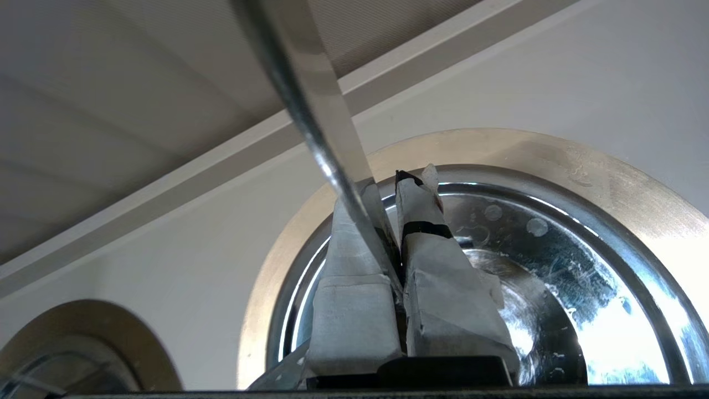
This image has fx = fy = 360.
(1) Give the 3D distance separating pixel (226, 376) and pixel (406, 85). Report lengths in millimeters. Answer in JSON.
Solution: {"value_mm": 263}
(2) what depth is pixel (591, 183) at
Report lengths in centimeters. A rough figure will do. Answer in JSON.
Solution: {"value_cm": 21}
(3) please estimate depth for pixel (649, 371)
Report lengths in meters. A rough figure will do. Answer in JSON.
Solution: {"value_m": 0.18}
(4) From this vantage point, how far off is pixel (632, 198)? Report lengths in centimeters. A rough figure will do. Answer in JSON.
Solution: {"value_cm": 20}
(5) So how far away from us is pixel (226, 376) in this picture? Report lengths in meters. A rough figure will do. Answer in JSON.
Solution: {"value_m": 0.27}
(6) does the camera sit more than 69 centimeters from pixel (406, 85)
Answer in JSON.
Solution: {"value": false}
